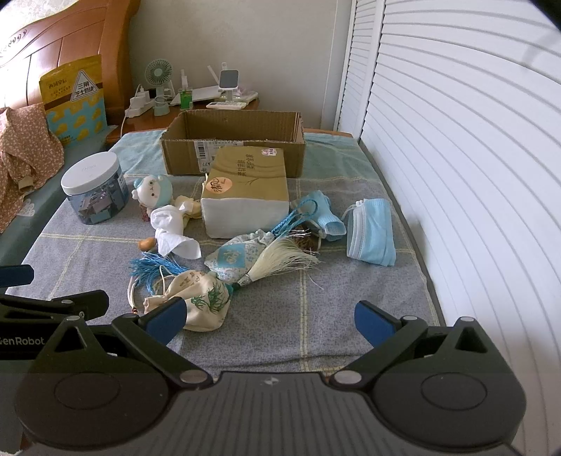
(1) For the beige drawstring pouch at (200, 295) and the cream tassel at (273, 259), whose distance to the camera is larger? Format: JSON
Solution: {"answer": "cream tassel"}
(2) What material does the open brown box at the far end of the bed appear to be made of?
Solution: Cardboard
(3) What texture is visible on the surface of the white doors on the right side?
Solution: Horizontal louvred slats
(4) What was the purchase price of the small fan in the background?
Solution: The photo cannot show its price.
